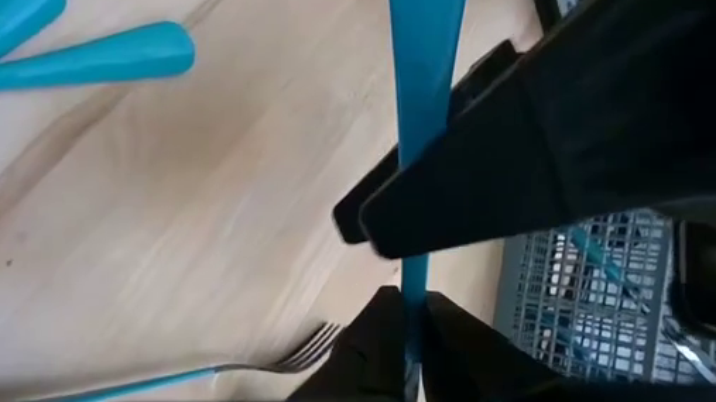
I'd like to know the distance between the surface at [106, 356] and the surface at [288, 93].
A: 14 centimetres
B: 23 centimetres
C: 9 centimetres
A

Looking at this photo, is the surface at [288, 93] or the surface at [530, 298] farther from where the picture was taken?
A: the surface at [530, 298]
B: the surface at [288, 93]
A

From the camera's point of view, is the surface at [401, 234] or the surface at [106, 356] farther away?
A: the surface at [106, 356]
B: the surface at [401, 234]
A

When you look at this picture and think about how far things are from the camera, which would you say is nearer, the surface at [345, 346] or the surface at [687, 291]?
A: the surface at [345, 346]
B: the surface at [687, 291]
A

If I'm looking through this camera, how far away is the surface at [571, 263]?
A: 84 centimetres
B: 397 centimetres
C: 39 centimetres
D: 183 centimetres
C

